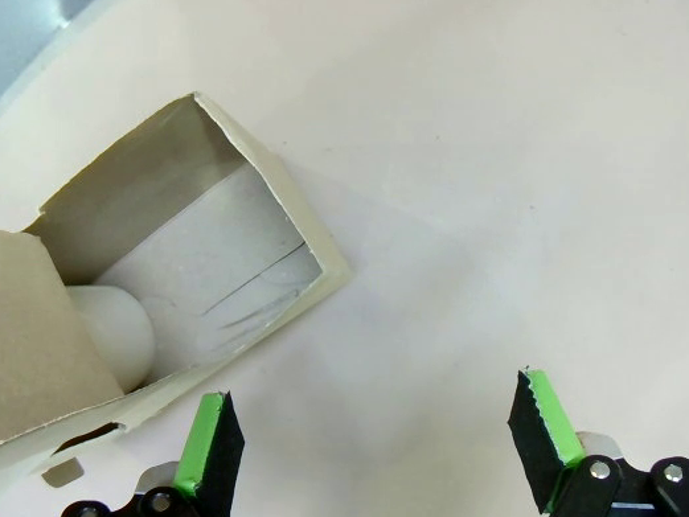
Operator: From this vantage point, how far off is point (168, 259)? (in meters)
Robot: Around 0.26m.
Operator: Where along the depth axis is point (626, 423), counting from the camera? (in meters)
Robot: Around 0.21m.
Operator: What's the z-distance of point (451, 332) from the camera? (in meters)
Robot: Around 0.23m.
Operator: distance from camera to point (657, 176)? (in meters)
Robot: Around 0.22m.
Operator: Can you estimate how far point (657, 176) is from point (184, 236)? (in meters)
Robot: Around 0.27m.
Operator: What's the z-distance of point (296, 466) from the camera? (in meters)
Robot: Around 0.24m.
